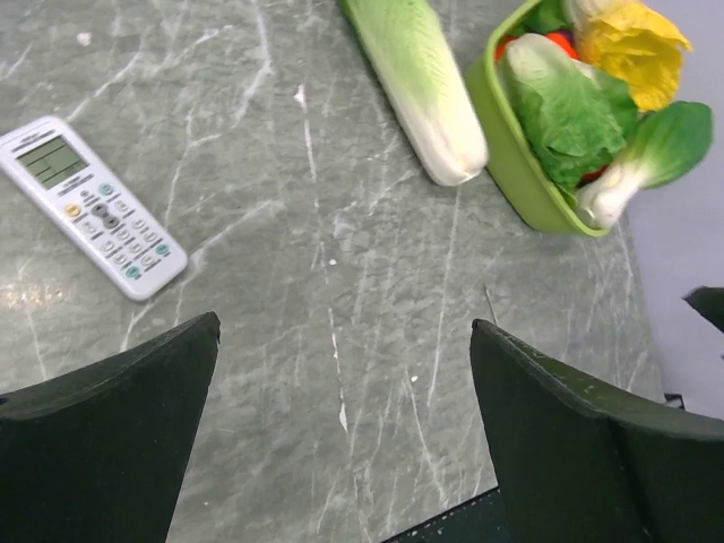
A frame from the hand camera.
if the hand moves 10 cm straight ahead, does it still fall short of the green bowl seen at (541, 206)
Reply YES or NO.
YES
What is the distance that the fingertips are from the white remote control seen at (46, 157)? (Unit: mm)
Around 254 mm to the white remote control seen at (46, 157).
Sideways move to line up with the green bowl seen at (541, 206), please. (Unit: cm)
Just about 21.6 cm right.
